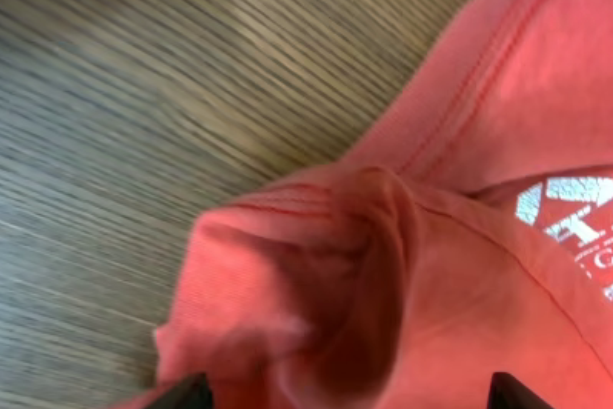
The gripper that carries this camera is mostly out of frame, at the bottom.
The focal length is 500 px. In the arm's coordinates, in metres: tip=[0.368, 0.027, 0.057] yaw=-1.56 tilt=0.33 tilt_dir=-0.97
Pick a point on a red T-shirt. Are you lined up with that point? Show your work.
Red T-shirt: pixel (570, 229)
Spot straight below the gripper: (297, 279)
Offset right in the image ≈ 0.092 m
Offset up in the image ≈ 0.010 m
Image right, in the arm's axes = (cos(yaw), sin(yaw)) = (cos(-1.56), sin(-1.56)) = (0.011, -1.000)
Image up, in the arm's axes = (-sin(yaw), cos(yaw)) = (1.000, 0.011)
Move = offset right * image right + offset up * image up = 0.092 * (0.011, -1.000) + 0.010 * (1.000, 0.011) = (0.011, -0.092) m
Target = tip + move = (0.368, 0.027) + (0.011, -0.092) = (0.379, -0.065) m
Length of the move = sqrt(0.011^2 + (-0.092)^2) = 0.093 m
Lined up (within 0.02 m)? 0.093 >= 0.02, so no
